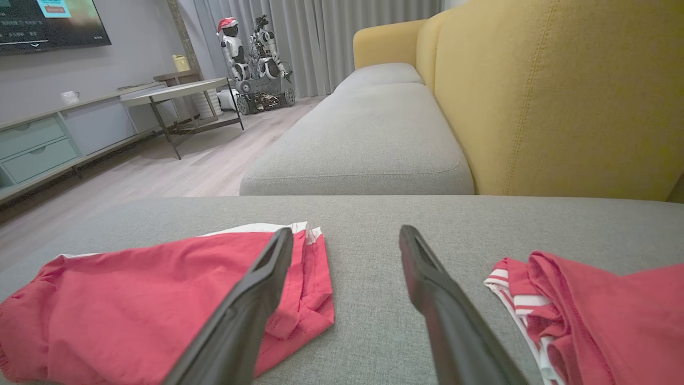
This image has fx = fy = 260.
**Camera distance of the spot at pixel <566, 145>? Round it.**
0.41 metres

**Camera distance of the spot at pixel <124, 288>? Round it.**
0.25 metres

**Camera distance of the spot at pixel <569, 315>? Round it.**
0.16 metres

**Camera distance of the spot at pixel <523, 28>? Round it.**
0.39 metres

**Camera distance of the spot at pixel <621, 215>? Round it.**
0.31 metres

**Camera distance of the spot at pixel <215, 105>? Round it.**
3.19 metres

